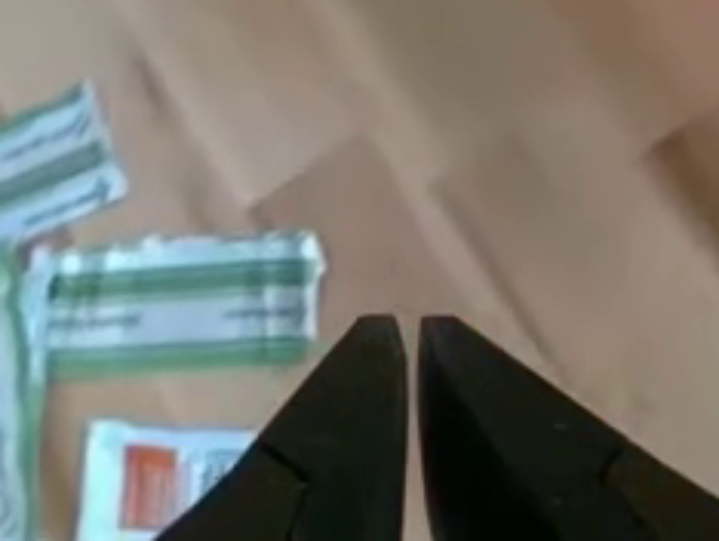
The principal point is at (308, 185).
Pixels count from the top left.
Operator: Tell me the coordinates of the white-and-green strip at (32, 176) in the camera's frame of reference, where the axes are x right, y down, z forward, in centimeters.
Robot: -8.2, -0.1, 27.6
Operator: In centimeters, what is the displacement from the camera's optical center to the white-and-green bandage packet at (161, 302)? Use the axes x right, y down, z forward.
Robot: -4.4, 3.3, 26.4
